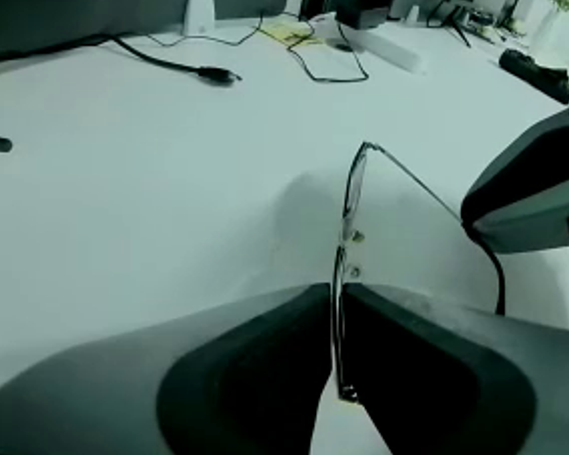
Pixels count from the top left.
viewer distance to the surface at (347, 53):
413 millimetres
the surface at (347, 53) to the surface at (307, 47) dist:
68 millimetres
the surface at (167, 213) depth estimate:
194 millimetres
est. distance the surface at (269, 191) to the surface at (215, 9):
317 millimetres
